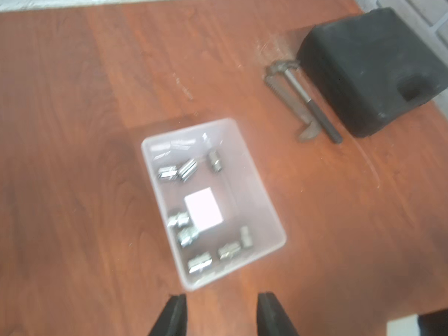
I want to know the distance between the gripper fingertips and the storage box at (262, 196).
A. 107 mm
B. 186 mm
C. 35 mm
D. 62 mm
B. 186 mm
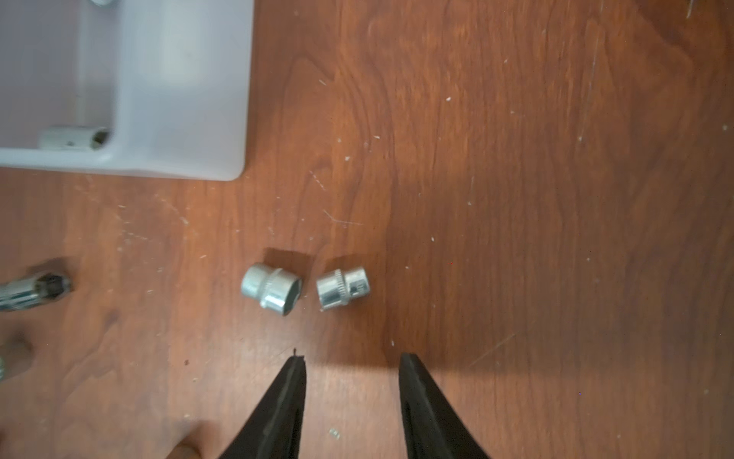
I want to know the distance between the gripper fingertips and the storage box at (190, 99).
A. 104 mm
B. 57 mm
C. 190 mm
A. 104 mm
